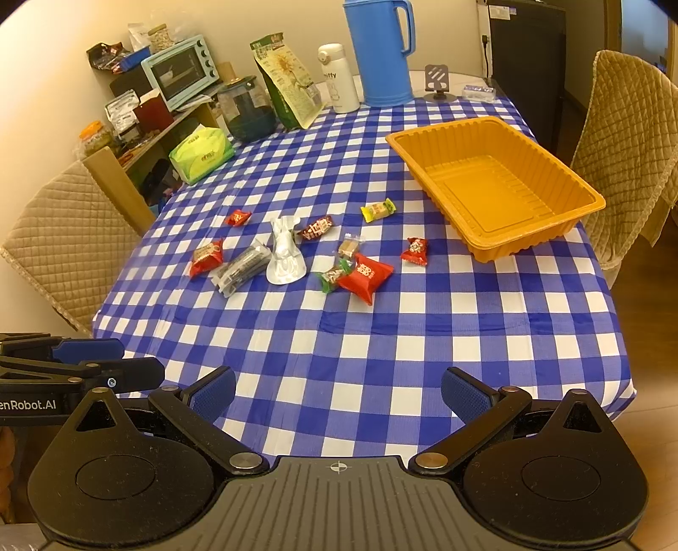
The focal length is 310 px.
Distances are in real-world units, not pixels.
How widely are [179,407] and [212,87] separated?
5.710ft

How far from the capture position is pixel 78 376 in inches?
4.54

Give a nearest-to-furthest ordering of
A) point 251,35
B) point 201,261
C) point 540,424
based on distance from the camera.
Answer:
point 540,424 < point 201,261 < point 251,35

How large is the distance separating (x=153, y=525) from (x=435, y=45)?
5.120 ft

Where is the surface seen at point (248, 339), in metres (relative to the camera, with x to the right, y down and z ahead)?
(-0.105, 0.054, 0.360)

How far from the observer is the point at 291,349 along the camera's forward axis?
338mm

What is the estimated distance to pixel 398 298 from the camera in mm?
349

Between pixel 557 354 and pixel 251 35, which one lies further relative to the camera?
pixel 251 35

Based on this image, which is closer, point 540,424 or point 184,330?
point 540,424

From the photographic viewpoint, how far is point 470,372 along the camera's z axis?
0.917 feet

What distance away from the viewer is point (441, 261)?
366mm

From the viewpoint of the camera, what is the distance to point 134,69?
2.895 feet

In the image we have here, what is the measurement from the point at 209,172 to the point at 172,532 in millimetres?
769

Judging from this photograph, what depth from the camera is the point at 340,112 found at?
71.0cm

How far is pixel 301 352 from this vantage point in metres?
0.334

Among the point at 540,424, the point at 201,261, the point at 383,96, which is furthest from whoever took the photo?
the point at 383,96

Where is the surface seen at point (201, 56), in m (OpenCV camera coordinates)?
(-0.686, -1.182, 1.144)

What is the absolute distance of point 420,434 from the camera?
25.7cm

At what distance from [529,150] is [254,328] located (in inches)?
18.49

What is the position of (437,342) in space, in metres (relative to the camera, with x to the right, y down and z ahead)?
(0.100, 0.050, 0.307)

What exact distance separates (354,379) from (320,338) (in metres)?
0.061

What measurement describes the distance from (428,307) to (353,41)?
2.244 feet

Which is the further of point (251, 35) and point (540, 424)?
point (251, 35)
